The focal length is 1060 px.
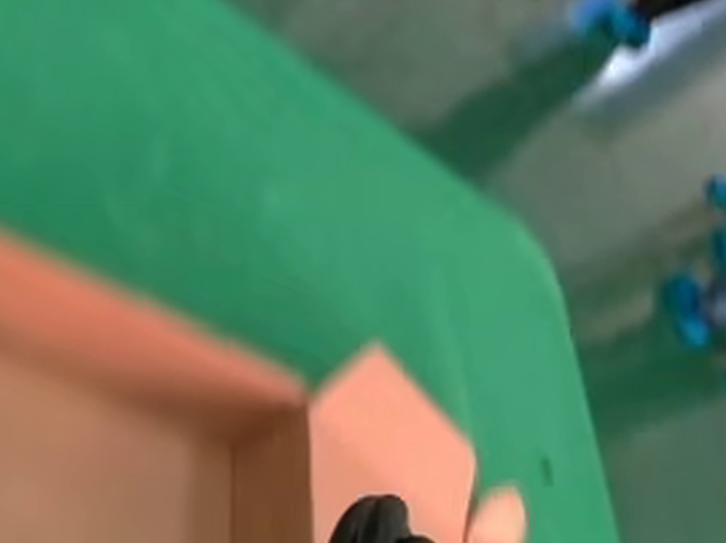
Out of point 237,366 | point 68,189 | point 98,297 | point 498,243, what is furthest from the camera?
point 498,243

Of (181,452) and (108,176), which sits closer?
(181,452)

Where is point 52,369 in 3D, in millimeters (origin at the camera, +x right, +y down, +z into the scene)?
(-138, 44, 462)

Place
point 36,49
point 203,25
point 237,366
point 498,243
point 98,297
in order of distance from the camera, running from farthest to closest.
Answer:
1. point 498,243
2. point 203,25
3. point 36,49
4. point 237,366
5. point 98,297

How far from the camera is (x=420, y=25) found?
10.994 ft

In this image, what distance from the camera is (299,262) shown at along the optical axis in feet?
2.142

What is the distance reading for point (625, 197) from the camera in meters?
3.815

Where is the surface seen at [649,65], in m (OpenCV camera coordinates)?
(1.325, -0.954, 4.963)

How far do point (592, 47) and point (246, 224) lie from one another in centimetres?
416.4

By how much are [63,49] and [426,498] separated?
0.325 metres

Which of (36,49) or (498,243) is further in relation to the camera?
(498,243)

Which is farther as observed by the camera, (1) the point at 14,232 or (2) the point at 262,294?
(2) the point at 262,294

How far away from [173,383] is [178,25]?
0.300m

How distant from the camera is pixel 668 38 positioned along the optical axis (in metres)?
5.403

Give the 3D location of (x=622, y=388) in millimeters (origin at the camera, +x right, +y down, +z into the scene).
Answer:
(705, 320, 2902)

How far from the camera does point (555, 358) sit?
848 millimetres

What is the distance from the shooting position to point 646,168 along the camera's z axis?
4166mm

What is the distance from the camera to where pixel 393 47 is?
309.7 cm

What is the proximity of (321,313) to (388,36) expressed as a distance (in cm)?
257.4

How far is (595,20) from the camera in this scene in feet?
15.775

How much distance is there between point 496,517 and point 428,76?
8.643ft

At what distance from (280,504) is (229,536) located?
0.109 ft

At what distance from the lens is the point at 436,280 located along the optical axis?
77.1cm
